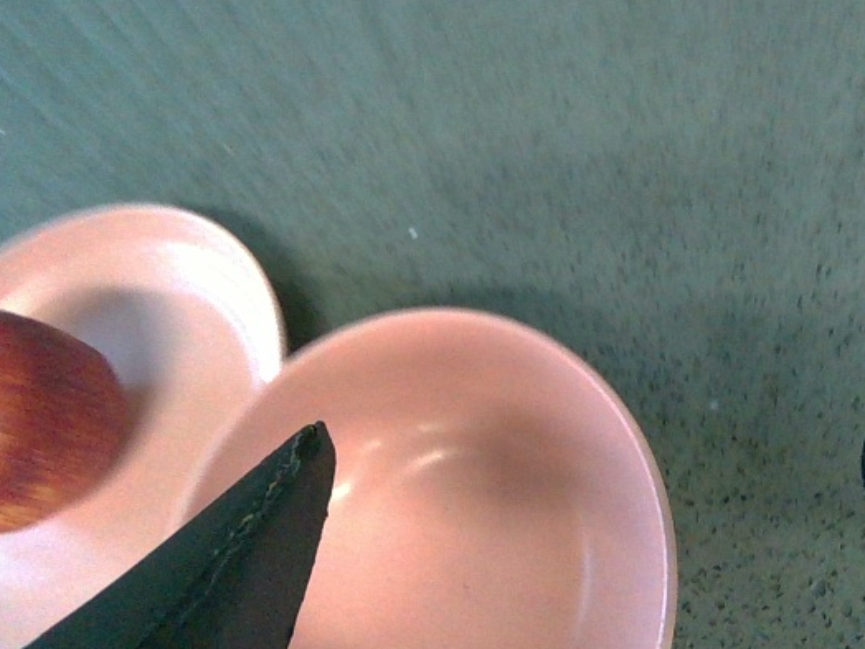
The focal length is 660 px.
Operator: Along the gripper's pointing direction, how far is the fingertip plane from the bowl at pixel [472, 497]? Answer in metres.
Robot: approx. 0.076 metres
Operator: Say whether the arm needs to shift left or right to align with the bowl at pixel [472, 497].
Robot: left
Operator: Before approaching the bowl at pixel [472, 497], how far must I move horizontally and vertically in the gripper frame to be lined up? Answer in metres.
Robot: 0.025 metres left; 0.097 metres down
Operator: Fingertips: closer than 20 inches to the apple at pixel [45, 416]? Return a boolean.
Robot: true
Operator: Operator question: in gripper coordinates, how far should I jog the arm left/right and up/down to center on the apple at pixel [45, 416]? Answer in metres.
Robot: 0.168 metres left; 0.075 metres down
